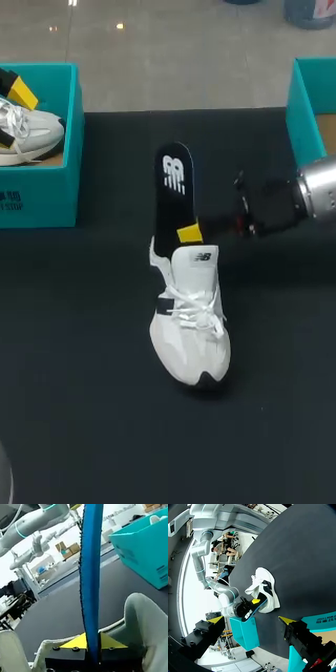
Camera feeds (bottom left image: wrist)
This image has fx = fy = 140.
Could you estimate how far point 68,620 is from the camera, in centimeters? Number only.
42.2

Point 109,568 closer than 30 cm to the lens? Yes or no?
No.

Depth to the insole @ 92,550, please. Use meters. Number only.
0.076

